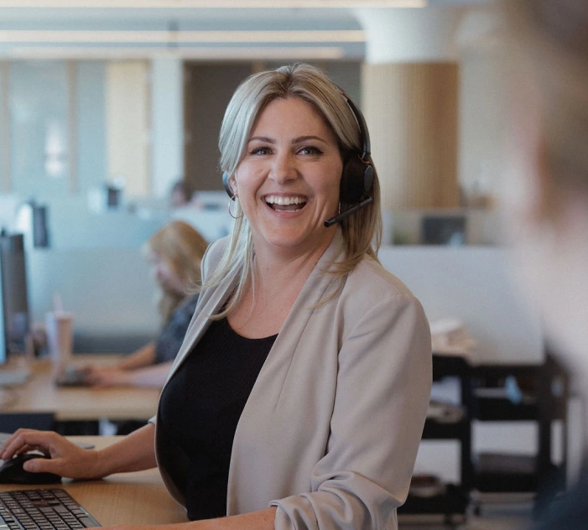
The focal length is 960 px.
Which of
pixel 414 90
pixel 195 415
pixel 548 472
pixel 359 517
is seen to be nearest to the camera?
pixel 359 517

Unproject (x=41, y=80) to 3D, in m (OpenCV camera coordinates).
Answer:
(-3.76, -2.76, 14.26)

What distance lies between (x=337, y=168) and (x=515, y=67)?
1226mm

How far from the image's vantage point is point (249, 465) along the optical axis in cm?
144

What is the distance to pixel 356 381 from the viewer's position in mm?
1385

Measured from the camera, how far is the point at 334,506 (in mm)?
1302

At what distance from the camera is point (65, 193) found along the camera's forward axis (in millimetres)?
14337

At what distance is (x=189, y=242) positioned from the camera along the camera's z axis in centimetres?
358

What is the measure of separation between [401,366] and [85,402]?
1.92m

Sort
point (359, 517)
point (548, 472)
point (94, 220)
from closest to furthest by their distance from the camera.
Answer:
point (359, 517)
point (548, 472)
point (94, 220)

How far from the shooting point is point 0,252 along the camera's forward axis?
3.21m

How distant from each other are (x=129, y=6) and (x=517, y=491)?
6.48 meters

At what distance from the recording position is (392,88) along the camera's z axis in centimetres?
970

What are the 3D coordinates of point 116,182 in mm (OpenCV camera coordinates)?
(-2351, -1092, 12659)

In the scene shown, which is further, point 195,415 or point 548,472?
point 548,472

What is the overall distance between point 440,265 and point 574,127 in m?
4.36

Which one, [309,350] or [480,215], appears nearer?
[309,350]

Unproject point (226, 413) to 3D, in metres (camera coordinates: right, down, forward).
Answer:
(-0.11, 0.24, 1.53)

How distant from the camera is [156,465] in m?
1.80

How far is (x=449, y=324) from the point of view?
4519 millimetres

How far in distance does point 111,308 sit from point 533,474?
2.08 metres

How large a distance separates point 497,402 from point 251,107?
3464mm
